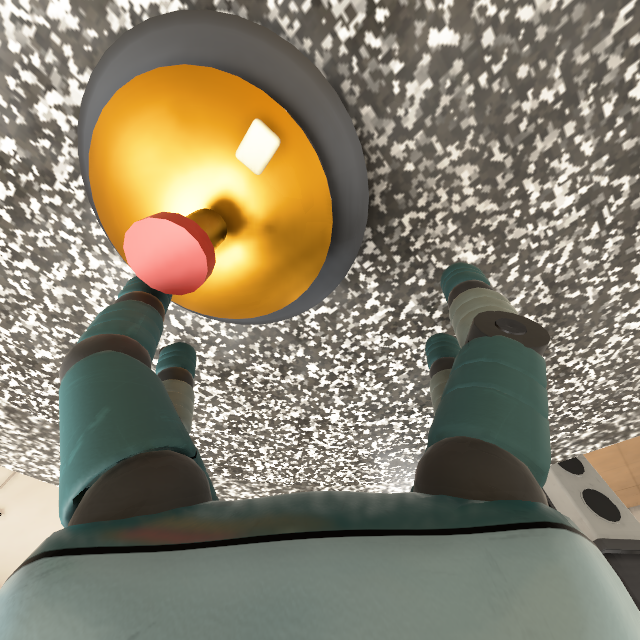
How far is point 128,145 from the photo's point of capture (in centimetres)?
10.6

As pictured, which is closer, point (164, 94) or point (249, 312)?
point (164, 94)

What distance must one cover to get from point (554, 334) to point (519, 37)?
0.655 ft

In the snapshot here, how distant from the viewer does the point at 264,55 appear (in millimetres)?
111

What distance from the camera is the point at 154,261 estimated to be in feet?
0.287

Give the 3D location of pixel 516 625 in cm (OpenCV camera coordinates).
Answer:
(1.8, 2.8, 2.4)

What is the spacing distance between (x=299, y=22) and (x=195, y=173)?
0.297 feet

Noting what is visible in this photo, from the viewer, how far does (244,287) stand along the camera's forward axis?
139 mm

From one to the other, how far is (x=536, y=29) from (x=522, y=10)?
0.036 ft

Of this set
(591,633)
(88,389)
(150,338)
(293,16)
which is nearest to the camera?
(591,633)

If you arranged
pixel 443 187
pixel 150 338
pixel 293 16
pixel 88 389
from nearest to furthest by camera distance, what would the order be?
pixel 88 389, pixel 150 338, pixel 293 16, pixel 443 187

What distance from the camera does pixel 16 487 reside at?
130.4 centimetres

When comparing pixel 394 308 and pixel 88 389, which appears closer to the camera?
pixel 88 389

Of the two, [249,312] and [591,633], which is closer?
[591,633]

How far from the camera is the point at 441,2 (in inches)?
4.81

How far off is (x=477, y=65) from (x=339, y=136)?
0.080 metres

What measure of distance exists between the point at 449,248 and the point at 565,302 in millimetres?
107

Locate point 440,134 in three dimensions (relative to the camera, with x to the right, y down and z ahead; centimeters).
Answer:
(6.6, -10.2, 14.9)

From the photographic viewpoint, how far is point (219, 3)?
0.123 m

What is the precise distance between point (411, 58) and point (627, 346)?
28.0 centimetres

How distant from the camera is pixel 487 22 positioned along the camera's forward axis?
0.125 m

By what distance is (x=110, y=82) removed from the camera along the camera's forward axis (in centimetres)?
11.6

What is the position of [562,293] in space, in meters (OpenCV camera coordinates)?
(0.181, -0.020, 0.202)
